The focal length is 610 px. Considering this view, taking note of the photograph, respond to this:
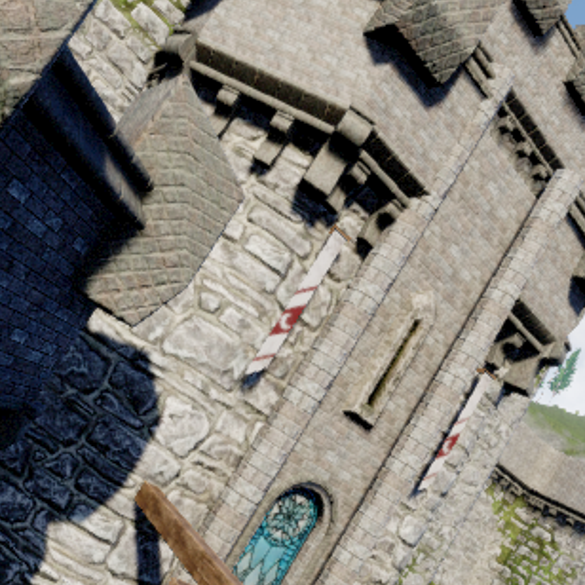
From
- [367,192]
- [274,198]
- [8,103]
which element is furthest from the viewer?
[367,192]

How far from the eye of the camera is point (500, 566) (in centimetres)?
3324

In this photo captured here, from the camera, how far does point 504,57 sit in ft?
54.0

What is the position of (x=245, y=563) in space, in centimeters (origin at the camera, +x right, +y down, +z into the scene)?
(-85, 491, 1063)

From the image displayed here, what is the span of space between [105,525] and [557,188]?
10688 millimetres

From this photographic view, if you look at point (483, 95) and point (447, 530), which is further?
point (447, 530)

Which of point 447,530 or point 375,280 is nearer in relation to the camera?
point 375,280

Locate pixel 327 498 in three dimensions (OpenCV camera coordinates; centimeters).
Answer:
(63, 387, 1118)

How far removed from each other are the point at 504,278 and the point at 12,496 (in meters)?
9.82

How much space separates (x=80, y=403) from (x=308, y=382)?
145 inches

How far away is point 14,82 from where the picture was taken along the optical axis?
114 inches

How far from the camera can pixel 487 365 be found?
13.2 m

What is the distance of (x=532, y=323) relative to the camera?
42.8 feet

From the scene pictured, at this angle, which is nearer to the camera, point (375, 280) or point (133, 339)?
point (133, 339)

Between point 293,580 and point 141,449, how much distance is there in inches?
165

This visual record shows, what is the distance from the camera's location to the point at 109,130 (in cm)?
480

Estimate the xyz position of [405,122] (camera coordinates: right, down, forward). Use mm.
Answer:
(1820, -2753, 10383)

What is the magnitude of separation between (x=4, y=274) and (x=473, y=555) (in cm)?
3423

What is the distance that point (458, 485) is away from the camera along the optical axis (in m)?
18.6

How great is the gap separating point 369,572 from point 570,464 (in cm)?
2555

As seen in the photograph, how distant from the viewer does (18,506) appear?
8.92 meters

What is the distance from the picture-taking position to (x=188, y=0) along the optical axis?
39.6 feet

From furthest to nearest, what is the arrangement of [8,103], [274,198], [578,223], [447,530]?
[447,530]
[578,223]
[274,198]
[8,103]
